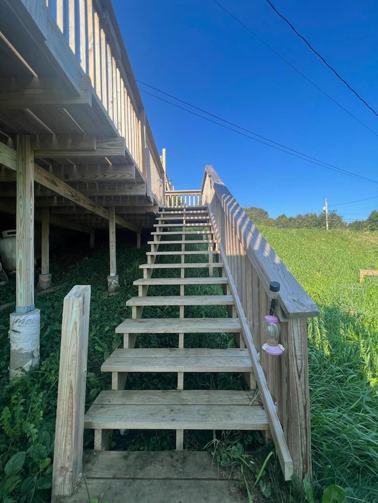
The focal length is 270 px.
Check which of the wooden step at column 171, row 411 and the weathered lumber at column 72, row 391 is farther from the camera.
the wooden step
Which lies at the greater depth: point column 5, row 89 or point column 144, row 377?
point column 144, row 377
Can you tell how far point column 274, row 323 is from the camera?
1.064 meters
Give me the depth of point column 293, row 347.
1.012 meters
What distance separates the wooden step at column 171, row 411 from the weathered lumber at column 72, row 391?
0.468 meters
